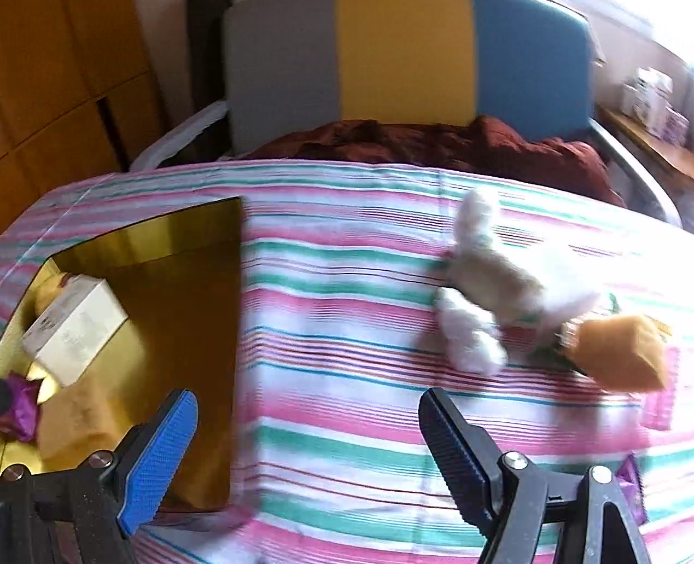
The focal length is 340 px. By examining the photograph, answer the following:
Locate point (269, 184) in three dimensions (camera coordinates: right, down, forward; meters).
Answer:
(-0.103, -0.133, 0.433)

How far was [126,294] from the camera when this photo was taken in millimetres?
298

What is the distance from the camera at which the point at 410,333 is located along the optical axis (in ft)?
0.829

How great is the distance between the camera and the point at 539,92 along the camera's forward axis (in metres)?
0.713

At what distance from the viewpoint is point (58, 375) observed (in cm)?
19.9

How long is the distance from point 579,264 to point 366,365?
0.204 metres

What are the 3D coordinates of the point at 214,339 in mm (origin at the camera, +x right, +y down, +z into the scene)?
(-107, 46, 254)

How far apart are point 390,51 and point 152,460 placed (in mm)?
981

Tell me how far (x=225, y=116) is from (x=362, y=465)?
1096 mm

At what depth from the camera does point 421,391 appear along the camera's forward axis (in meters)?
0.217

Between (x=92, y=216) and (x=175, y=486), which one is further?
(x=92, y=216)

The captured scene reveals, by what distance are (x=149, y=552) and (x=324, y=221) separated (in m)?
0.341

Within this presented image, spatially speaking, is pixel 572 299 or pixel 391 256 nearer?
pixel 572 299

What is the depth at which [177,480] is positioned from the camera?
0.172 m

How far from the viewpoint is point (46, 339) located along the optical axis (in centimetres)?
19.1

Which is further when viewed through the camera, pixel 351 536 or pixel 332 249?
pixel 332 249

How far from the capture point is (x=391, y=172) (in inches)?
17.20

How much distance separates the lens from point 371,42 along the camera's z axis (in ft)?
2.468

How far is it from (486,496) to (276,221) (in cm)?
34.5

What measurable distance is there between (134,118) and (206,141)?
422 mm

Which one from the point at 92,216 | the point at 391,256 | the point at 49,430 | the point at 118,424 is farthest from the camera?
the point at 92,216

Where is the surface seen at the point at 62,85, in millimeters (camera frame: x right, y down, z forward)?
(-916, -688, 669)

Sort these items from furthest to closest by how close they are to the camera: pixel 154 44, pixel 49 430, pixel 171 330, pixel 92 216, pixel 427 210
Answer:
pixel 154 44 → pixel 92 216 → pixel 427 210 → pixel 171 330 → pixel 49 430
